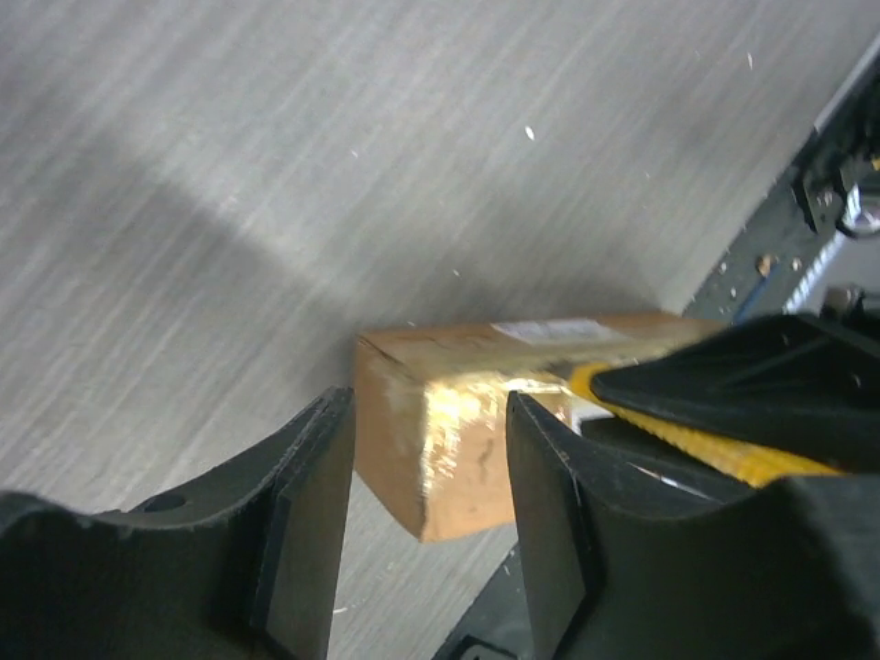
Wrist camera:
Since the white label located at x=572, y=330 won't move, the box located at x=432, y=385 must go to the right in the image to meet it.
toward the box located at x=432, y=385, the camera-relative depth direction for the white label: closer
